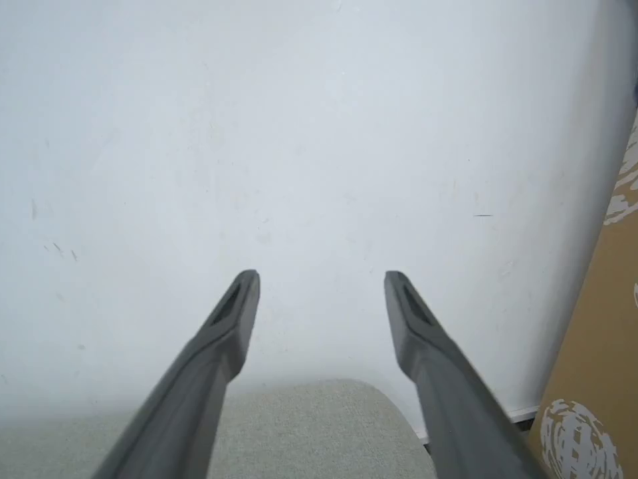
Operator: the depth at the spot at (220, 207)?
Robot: Close to 18.7 inches.
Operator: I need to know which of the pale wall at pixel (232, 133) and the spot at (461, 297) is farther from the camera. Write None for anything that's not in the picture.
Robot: That would be the spot at (461, 297).
